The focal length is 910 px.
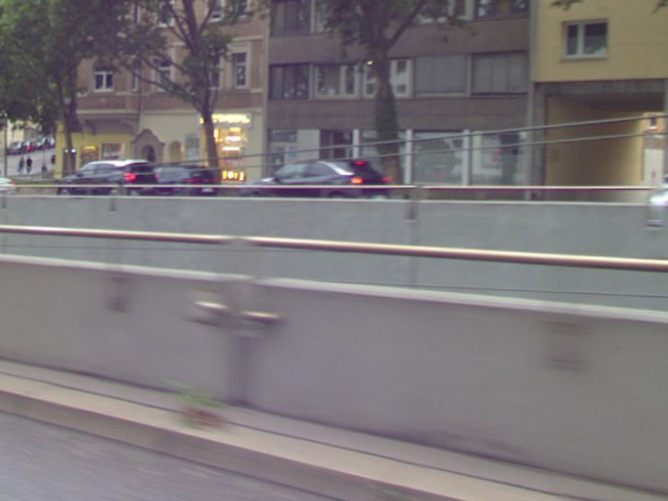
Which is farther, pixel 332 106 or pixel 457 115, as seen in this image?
pixel 332 106

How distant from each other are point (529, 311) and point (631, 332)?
142 cm

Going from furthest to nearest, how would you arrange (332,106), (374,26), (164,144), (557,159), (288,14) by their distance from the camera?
(164,144) > (288,14) > (332,106) > (557,159) > (374,26)

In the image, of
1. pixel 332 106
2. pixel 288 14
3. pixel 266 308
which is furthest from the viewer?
pixel 288 14

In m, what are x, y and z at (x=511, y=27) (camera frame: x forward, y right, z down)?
(36.06, 6.74, -8.42)

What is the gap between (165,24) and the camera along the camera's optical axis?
38.9 meters

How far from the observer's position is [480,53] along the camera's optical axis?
36.8 m

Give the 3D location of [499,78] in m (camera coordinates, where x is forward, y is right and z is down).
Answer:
(36.54, 6.34, -6.56)

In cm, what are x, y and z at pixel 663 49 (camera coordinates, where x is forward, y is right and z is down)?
(3301, 1114, -678)

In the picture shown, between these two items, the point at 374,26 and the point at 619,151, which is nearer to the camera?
the point at 374,26

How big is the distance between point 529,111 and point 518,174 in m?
2.41

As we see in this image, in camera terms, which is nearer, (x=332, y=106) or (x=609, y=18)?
(x=609, y=18)

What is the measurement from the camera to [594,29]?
130 ft

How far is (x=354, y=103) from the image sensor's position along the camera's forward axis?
40.1 metres

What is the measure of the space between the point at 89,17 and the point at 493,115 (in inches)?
638

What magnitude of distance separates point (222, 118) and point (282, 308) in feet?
96.5

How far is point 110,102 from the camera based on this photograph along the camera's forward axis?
4719 centimetres

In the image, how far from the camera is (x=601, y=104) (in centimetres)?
3899

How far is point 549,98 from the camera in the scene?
1410 inches

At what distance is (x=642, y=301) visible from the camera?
12942 millimetres

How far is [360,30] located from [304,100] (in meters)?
11.3

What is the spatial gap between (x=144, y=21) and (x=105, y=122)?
903 cm

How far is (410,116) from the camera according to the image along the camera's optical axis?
38.6 m
